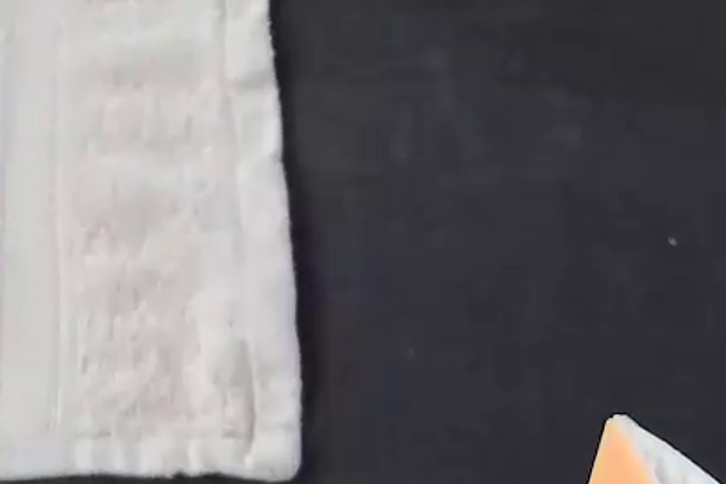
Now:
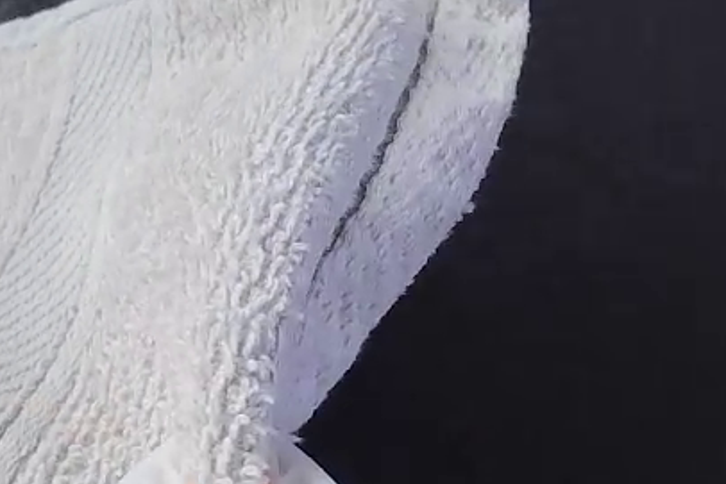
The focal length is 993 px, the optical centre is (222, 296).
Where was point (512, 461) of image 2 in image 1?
[326, 65]
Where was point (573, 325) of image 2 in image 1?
out of view
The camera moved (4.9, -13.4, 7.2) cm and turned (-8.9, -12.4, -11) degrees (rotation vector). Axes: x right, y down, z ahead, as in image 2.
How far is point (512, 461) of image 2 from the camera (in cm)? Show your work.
In image 1: (326, 65)
Lens distortion: too large to triangulate
Depth ≈ 19.1 cm
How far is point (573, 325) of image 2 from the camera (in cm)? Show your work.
In image 1: out of view, so can't triangulate
Depth ≈ 19.4 cm
